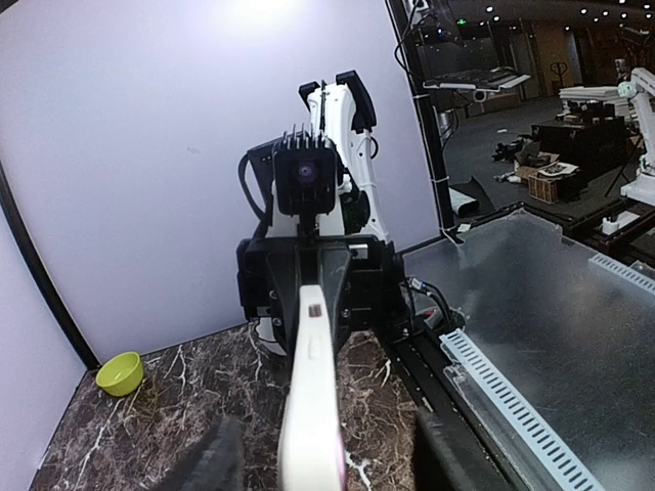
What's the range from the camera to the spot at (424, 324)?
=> I'd say 58.0 cm.
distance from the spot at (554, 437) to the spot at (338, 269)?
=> Roughly 34.8 cm in a straight line.
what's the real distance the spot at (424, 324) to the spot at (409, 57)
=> I'd say 56.2 cm.
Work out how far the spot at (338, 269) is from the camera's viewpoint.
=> That's 20.8 cm.
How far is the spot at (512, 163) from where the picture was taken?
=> The depth is 366.7 cm.
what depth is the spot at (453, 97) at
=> 69.3 cm from the camera.
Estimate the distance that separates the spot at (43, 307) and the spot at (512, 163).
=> I'd say 437.2 cm.
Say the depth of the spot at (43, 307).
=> Roughly 68.9 cm.
